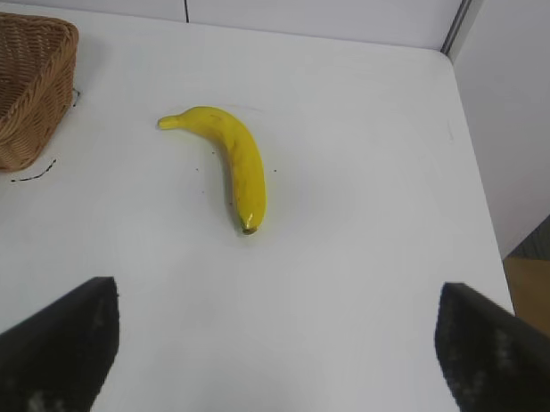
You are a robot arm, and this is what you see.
Please report the distance between the lens and the point at x=90, y=290. (in centimetres)

Approx. 10.7 cm

Farther one, the point at x=250, y=86 or the point at x=125, y=309?

The point at x=250, y=86

Less than 60 cm between the lens and the point at x=109, y=399? Reply YES or NO.

YES

